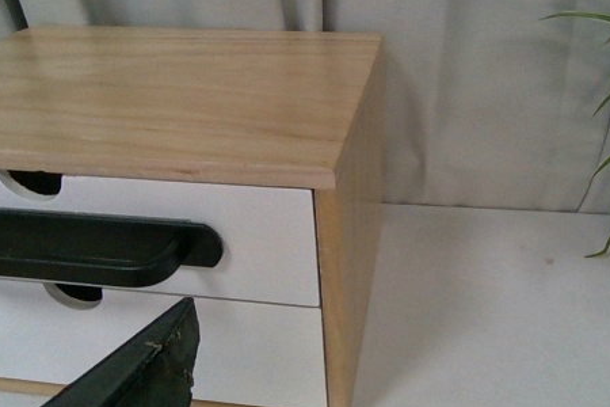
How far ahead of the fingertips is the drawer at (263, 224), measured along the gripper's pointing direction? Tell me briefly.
16.3 cm more.
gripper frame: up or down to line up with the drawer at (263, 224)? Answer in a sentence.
Move down.
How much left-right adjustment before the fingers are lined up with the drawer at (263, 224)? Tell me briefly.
Just about 6.2 cm to the left.
